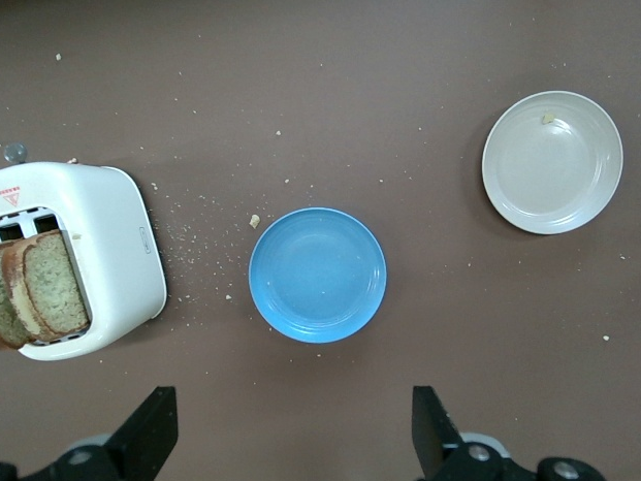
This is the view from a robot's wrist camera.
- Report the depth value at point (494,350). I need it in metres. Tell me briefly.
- The distance between the lens and point (494,350) is 0.606m.
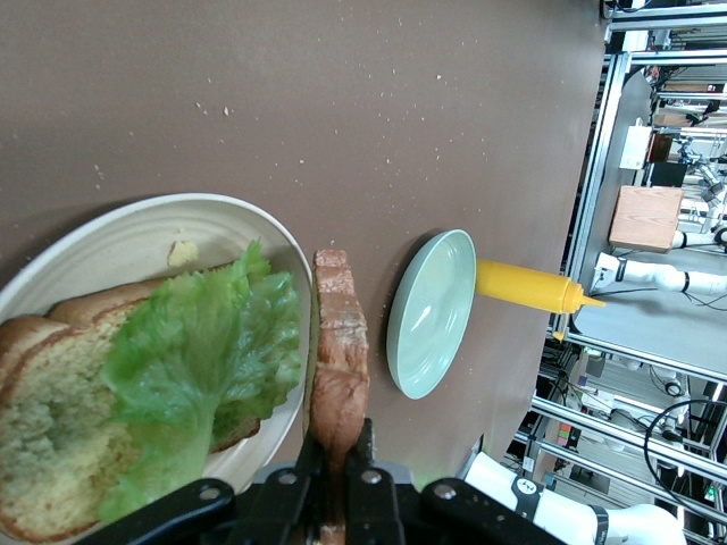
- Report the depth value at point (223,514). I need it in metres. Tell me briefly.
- The distance between the lens and point (223,514) is 0.106m.
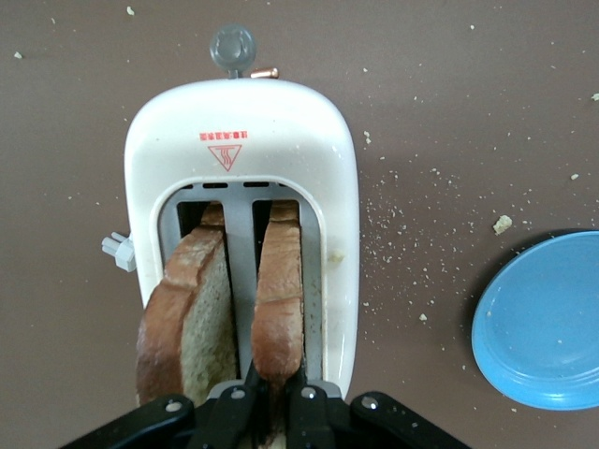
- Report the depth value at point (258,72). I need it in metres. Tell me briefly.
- The distance between the lens and point (258,72) is 0.316m.
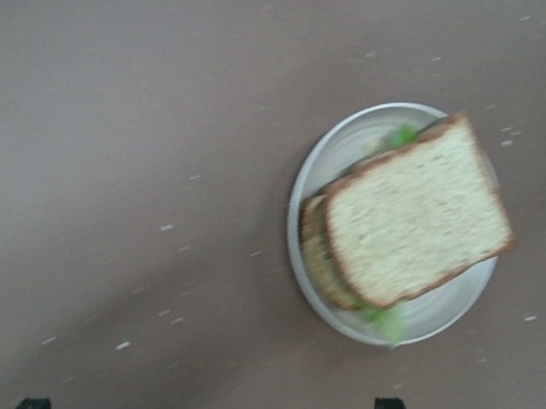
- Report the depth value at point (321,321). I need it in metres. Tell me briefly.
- The distance between the lens and point (321,321) is 0.455m.
